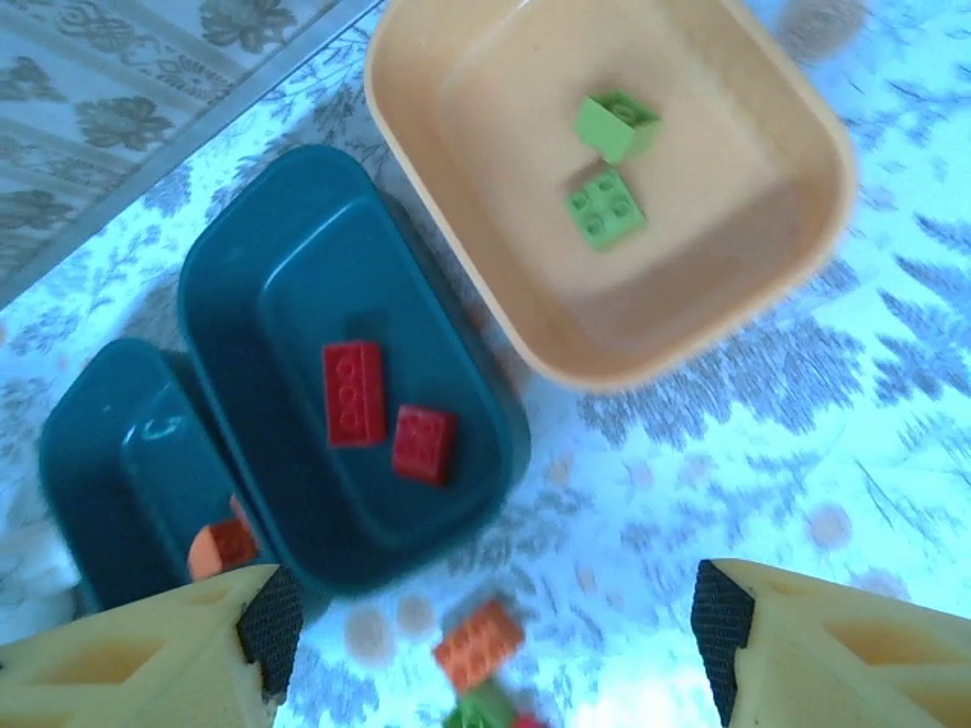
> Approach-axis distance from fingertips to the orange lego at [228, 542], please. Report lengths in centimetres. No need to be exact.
Ignoring sideways offset, the orange lego at [228, 542] is ahead of the fingertips along the tool axis by 26 cm.
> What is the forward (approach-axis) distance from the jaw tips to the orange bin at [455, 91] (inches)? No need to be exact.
In the gripper's forward direction, the gap from the tips to the orange bin at [455, 91] measures 13 in.
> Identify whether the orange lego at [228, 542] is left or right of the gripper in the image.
For alignment with the orange lego at [228, 542], the direction of travel is left.
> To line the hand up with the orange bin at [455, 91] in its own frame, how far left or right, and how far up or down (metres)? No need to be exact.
The sideways and vertical offset from the gripper's axis to the orange bin at [455, 91] is 0.02 m to the left and 0.07 m up.
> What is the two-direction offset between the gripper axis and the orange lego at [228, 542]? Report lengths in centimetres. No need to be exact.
The in-plane displacement from the gripper axis to the orange lego at [228, 542] amounts to 19 cm to the left and 22 cm down.
